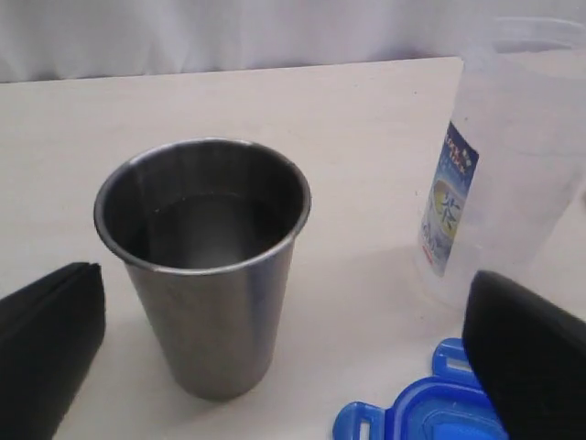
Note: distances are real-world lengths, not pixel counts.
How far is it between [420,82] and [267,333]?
42.7 centimetres

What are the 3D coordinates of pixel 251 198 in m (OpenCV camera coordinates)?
(-0.021, 0.000, 0.237)

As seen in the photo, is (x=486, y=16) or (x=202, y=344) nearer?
(x=202, y=344)

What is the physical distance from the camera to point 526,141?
8.48 inches

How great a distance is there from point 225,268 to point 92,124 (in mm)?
365

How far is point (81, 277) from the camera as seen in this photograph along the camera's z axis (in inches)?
4.22

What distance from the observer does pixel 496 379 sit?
10.6cm

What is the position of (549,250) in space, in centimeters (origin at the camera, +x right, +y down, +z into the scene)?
(19.4, 3.9, 34.1)

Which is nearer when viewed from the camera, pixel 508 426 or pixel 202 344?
pixel 508 426

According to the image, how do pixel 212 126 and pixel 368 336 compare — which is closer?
pixel 368 336

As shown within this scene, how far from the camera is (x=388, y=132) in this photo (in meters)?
0.47

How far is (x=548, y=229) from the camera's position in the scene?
256 millimetres

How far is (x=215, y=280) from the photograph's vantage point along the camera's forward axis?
167 millimetres

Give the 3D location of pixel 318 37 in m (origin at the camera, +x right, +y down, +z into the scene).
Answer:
(0.034, -0.205, 0.574)

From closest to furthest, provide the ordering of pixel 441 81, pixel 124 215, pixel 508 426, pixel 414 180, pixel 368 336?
pixel 508 426, pixel 124 215, pixel 368 336, pixel 414 180, pixel 441 81

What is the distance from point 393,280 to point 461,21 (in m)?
0.44

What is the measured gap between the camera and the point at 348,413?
0.24 meters

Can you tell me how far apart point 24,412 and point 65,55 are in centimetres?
52.1

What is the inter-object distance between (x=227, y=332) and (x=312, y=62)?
0.47m

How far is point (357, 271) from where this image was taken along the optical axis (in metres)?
0.32

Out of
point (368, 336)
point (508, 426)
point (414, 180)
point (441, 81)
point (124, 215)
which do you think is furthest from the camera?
point (441, 81)

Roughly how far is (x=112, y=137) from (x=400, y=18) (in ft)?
1.26

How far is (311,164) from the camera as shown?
1.374 feet
